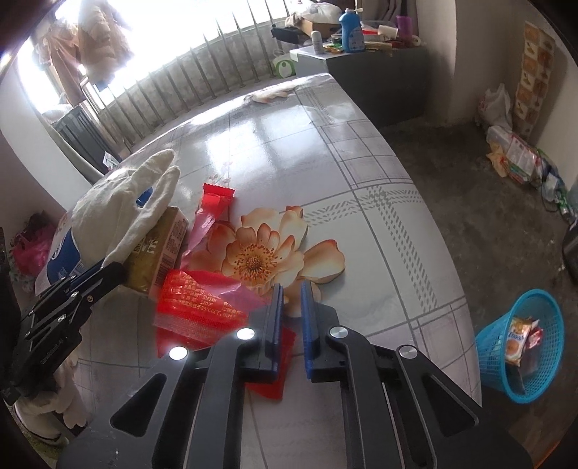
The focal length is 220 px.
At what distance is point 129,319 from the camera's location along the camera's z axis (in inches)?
4.98

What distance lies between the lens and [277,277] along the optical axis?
121mm

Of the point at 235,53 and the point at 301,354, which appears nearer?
the point at 301,354

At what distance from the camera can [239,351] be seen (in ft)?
0.22

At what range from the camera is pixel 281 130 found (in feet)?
0.64

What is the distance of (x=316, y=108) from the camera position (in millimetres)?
206

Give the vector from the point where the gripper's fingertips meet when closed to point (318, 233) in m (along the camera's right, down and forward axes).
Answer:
(0.012, -0.039, 0.001)

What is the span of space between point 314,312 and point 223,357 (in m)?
0.04

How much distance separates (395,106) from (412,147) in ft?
0.73

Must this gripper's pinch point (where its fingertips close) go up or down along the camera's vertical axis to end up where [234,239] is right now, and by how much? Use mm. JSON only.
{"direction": "up", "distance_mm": 35}

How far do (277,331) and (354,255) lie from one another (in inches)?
2.38

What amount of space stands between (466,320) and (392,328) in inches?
1.82

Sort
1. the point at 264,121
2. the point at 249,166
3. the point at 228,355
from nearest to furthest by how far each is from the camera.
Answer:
the point at 228,355 < the point at 249,166 < the point at 264,121

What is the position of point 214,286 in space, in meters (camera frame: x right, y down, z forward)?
(-0.045, 0.027, 0.115)

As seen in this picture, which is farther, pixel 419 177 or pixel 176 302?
pixel 419 177

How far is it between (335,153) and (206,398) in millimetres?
171

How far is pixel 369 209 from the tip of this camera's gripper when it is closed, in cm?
7.0

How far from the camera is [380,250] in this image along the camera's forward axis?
117 millimetres

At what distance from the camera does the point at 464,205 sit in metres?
0.62

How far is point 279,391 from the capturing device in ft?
0.29

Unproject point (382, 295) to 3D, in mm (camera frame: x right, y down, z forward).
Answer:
(44, 29, 104)

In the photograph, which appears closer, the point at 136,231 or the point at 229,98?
the point at 136,231

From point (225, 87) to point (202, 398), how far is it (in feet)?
7.48

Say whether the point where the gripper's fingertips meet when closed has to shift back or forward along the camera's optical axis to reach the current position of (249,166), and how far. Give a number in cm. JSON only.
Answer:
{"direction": "forward", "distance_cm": 4.8}

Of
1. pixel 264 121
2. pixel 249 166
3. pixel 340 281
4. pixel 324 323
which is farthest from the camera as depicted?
pixel 264 121

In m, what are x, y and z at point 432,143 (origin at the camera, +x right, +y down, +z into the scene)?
(0.616, -0.426, 0.801)

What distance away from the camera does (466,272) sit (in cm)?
50.8
